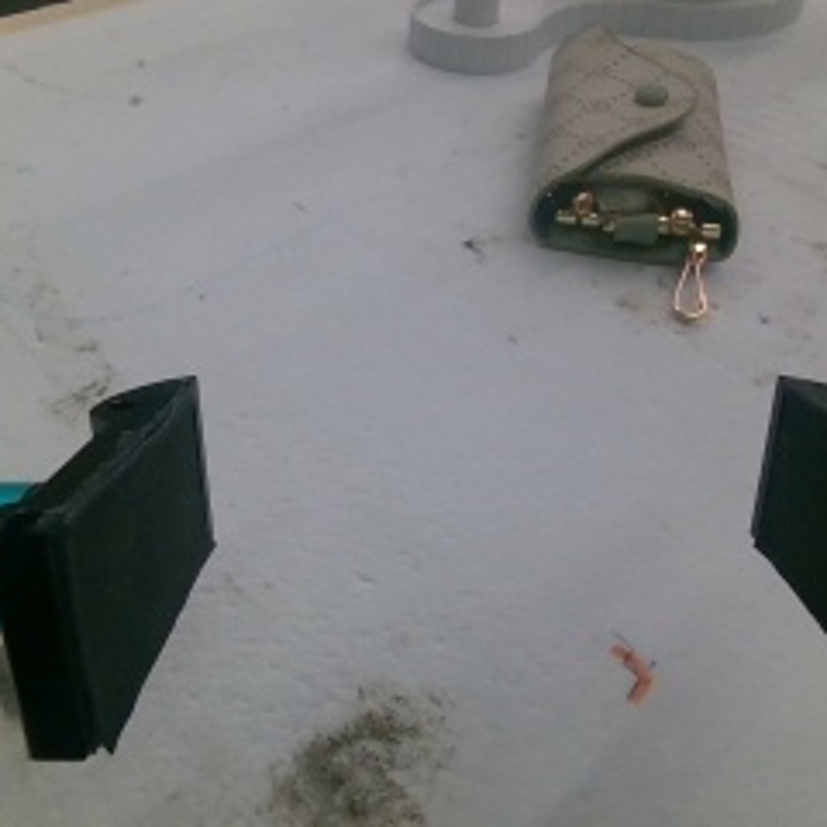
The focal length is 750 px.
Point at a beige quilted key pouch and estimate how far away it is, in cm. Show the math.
Position in the image: (632, 198)
Edges: (541, 159), (729, 185)
Size in pixels = sqrt((729 - 541)^2 + (185 - 159)^2) = 190 px
Physical size: about 5.6 cm
Distance = focal length * physical size / size in pixels = 750 * 5.6 / 190 = 22.1 cm
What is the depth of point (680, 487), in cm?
17.2
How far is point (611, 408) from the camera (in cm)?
18.9
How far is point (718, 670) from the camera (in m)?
0.143
